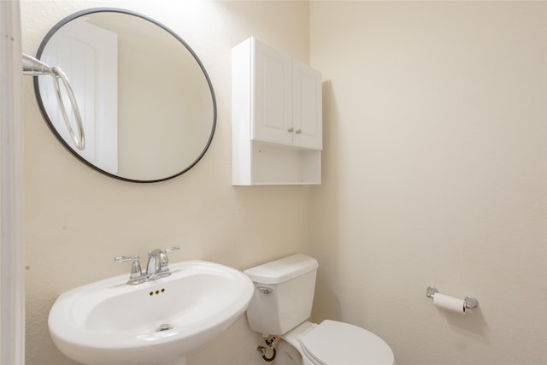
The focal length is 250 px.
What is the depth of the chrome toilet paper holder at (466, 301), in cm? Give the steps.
Edge pixels: (425, 292), (478, 306)
True size ≈ 24.3 cm
Apparent size = √((478 − 425)² + (306 − 292)²) = 55 px
Depth = focal length × true size ÷ apparent size = 250 × 24.3 ÷ 55 = 110.5 cm
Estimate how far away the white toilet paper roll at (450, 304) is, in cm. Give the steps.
Edge pixels: (432, 298), (464, 307)
True size ≈ 14.7 cm
Apparent size = √((464 − 432)² + (307 − 298)²) = 33 px
Depth = focal length × true size ÷ apparent size = 250 × 14.7 ÷ 33 = 111.4 cm
